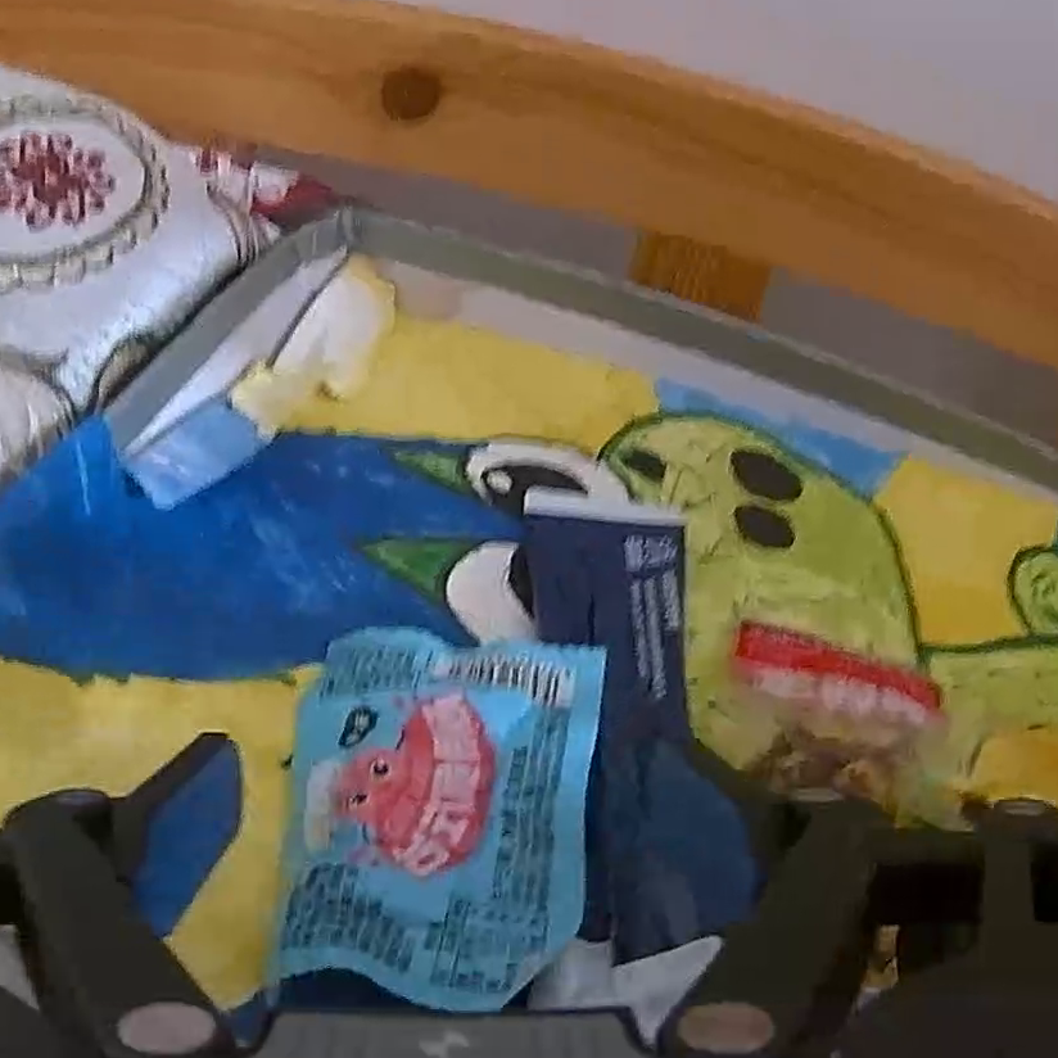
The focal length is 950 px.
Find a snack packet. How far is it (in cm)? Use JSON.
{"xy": [442, 767], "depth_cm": 18.3}
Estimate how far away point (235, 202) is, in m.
0.28
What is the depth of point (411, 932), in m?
0.15
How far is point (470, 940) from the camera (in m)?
0.15
